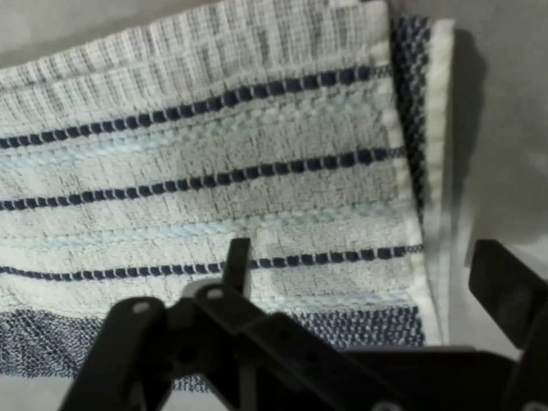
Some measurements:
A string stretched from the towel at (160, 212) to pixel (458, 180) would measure twelve centimetres.
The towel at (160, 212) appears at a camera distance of eighteen centimetres.
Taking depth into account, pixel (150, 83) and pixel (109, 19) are four centimetres apart.
